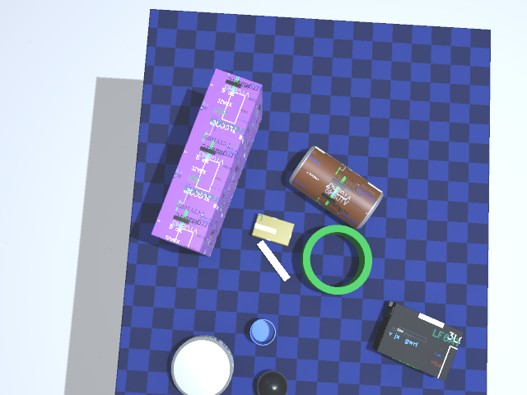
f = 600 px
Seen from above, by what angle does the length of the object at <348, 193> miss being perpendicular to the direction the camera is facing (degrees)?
35

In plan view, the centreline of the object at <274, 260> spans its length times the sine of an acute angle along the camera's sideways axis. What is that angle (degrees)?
39

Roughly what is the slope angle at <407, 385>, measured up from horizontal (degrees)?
0

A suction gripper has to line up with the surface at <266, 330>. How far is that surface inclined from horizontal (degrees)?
0

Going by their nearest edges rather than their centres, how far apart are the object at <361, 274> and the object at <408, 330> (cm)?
5.3

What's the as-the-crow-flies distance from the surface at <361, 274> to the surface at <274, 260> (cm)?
12.8

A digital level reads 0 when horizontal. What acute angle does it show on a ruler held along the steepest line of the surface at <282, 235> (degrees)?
0

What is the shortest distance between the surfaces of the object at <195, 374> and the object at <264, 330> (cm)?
3.7

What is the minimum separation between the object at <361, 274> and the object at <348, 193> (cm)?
0.4

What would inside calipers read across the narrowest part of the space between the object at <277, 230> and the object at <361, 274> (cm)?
2.2

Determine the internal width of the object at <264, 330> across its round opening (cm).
3.4

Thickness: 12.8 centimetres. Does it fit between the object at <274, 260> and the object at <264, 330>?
no

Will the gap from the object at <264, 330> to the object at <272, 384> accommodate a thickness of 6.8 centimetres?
no

